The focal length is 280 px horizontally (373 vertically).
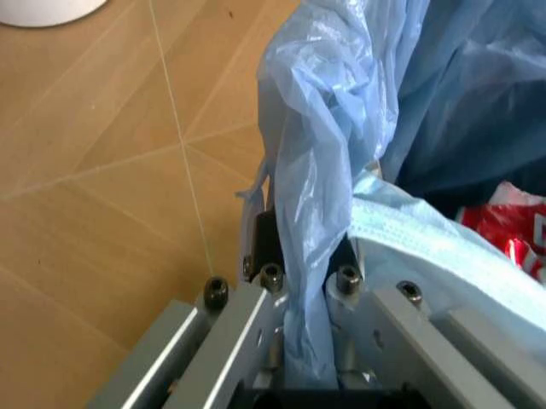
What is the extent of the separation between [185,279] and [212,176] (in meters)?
0.158

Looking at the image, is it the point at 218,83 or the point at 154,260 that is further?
the point at 218,83

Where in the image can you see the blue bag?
(341, 128)

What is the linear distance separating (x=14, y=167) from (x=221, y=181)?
0.368 metres

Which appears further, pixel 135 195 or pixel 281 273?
pixel 135 195

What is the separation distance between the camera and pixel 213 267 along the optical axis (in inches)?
18.90

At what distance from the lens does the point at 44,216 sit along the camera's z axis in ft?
1.545

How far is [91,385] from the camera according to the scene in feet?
1.290

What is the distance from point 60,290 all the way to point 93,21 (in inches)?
19.17

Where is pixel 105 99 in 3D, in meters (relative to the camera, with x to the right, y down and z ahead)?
(-0.344, -0.164, 0.574)

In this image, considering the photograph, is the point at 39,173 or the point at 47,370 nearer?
the point at 47,370

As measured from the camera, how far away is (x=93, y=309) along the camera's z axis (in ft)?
1.413

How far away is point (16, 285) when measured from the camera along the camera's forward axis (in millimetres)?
428

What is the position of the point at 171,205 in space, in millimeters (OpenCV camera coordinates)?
(-183, 3, 510)

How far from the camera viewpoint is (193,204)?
518 millimetres

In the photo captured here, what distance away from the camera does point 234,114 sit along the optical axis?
0.605 metres

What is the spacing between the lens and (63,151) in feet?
1.705

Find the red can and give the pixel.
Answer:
(512, 234)
